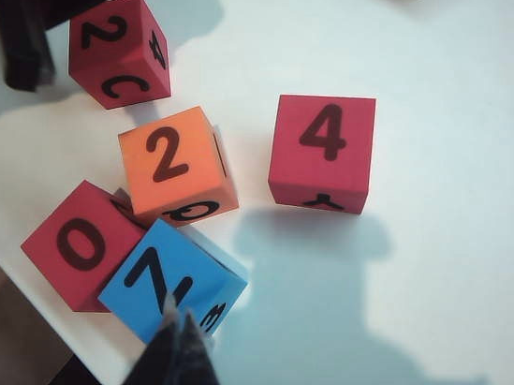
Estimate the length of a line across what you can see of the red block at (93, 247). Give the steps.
Real size ≈ 5.2 cm
Endpoints: (54, 287), (125, 216)
Size in pixels = √((125 - 54)² + (287 - 216)²) = 100 px
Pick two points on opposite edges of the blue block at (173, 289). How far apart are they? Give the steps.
Real size ≈ 5.1 cm
Endpoints: (139, 336), (203, 250)
Size in pixels = √((203 - 139)² + (336 - 250)²) = 107 px
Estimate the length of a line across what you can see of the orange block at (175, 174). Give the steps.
Real size ≈ 6.5 cm
Endpoints: (158, 120), (190, 221)
Size in pixels = √((190 - 158)² + (221 - 120)²) = 106 px
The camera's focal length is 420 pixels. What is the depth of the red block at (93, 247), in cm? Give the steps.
Distance from the camera = focal length · real size / size in pixels = 420 · 5.2 / 100 = 21.8 cm
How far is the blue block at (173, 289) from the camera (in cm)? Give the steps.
Distance from the camera = focal length · real size / size in pixels = 420 · 5.1 / 107 = 20.0 cm
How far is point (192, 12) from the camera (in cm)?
32.8
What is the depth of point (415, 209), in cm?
24.4
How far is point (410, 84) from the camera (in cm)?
27.0
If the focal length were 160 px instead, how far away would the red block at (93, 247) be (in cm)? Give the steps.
Distance from the camera = focal length · real size / size in pixels = 160 · 5.2 / 100 = 8.3 cm
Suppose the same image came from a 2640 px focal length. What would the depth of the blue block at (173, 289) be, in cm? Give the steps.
Distance from the camera = focal length · real size / size in pixels = 2640 · 5.1 / 107 = 125.8 cm
